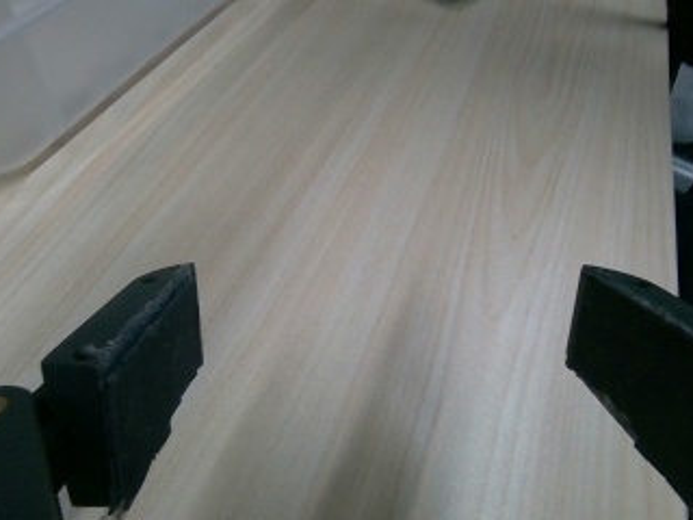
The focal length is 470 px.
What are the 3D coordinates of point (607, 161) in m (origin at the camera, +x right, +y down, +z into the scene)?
(0.121, -0.046, 0.218)

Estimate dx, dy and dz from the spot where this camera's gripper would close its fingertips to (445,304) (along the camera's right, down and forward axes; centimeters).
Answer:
(2.4, 0.8, 4.7)

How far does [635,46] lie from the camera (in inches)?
11.00

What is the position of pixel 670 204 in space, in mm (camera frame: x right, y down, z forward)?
(145, -25, 210)

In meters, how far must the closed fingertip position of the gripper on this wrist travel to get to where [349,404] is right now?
0.04

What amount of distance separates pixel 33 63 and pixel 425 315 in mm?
138

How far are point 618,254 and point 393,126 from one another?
106 mm

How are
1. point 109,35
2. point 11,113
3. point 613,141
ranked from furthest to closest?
point 613,141
point 109,35
point 11,113

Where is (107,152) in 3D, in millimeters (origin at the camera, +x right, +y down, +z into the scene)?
(-86, -38, 167)

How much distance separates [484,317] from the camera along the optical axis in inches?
6.34

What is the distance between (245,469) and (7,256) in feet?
0.31

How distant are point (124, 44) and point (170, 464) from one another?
0.14 m

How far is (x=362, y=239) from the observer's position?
16.8 centimetres

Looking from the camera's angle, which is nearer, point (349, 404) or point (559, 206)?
point (349, 404)

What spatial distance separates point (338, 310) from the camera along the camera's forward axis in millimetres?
152

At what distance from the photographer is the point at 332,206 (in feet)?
0.57

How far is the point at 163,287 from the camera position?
81 millimetres

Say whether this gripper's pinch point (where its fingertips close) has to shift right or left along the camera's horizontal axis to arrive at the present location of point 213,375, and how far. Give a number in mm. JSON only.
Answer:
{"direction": "left", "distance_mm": 47}

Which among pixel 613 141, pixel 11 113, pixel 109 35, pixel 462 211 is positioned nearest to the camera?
pixel 11 113

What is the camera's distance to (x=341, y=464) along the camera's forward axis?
0.419 feet

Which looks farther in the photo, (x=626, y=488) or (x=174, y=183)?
(x=174, y=183)

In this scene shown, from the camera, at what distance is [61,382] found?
0.06 meters

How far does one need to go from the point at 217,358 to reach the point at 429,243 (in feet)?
0.28

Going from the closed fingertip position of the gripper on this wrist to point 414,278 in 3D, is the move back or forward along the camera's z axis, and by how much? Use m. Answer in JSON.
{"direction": "forward", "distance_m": 0.050}

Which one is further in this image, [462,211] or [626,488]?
[462,211]

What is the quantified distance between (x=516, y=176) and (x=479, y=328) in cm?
7.7

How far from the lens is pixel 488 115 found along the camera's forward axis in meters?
0.22
